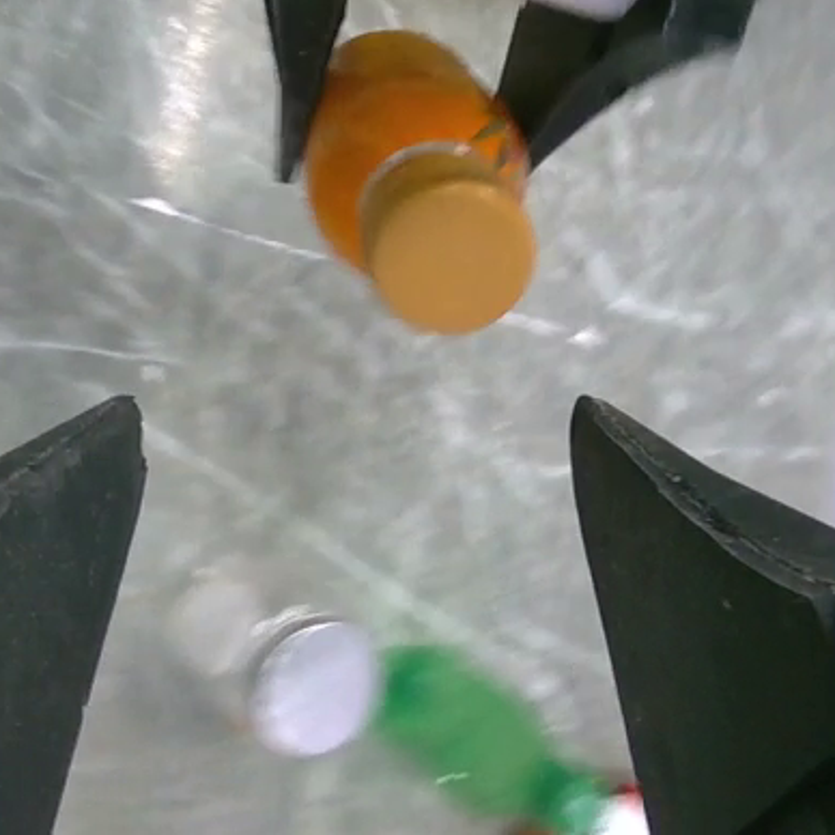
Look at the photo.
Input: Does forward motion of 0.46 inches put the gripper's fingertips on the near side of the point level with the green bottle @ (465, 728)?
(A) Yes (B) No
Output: A
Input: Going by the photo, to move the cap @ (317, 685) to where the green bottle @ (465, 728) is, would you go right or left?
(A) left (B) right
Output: B
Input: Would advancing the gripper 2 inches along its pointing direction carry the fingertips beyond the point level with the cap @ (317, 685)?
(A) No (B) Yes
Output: B
